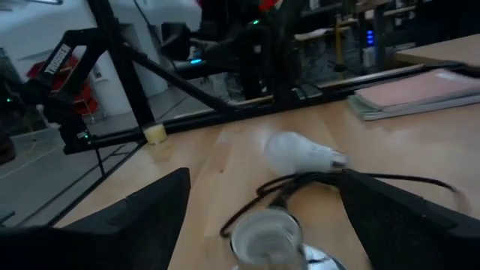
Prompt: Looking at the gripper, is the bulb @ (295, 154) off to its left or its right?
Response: right

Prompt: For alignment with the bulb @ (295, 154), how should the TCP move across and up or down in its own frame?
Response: right by 0.056 m and down by 0.069 m

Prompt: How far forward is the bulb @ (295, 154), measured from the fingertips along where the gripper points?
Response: ~0.171 m

